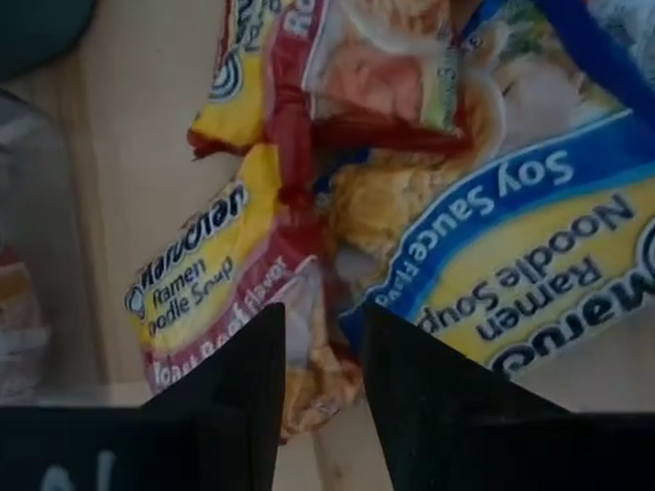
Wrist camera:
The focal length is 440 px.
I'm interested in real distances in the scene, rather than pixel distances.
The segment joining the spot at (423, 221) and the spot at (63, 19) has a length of 9.4 inches.
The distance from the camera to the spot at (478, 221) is 5.6 inches.
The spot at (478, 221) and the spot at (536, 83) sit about 1.8 inches from each other.
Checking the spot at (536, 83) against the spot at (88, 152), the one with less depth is the spot at (536, 83).
